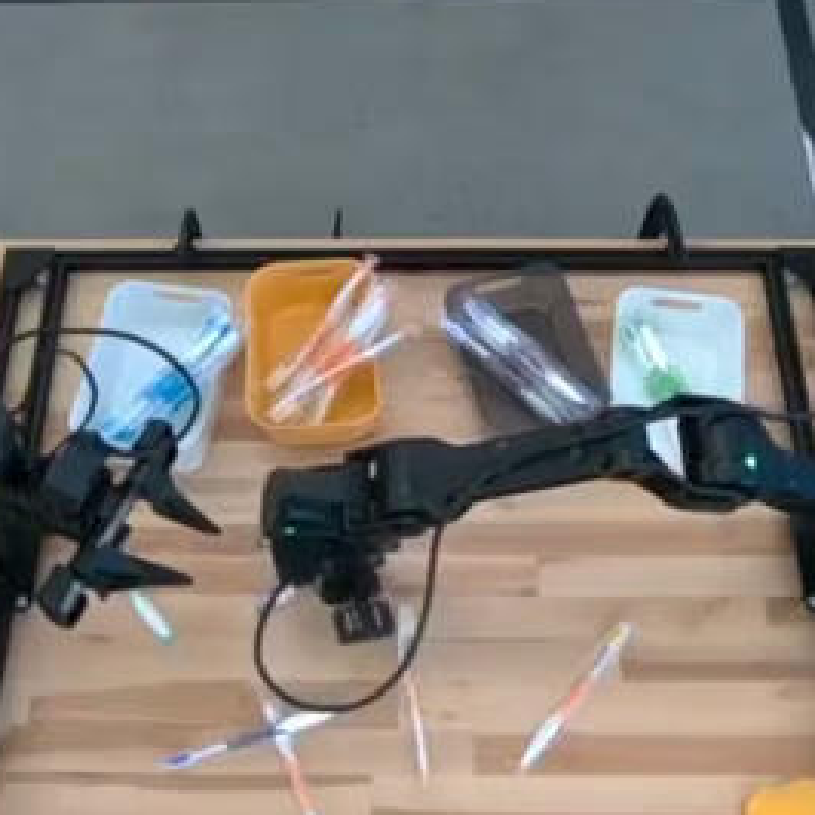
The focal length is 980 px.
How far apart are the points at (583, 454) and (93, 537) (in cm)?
39.3
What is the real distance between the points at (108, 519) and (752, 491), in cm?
51.5
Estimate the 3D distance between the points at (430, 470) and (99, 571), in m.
0.27
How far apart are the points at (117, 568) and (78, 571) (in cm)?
3.0
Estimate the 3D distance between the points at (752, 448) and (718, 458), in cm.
4.2
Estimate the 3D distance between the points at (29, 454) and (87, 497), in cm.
6.9
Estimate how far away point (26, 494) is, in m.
0.79
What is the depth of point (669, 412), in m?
0.80
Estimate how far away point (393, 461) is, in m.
0.82
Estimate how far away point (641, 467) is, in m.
0.74
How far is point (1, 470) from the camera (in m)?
0.76
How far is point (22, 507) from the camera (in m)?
0.79
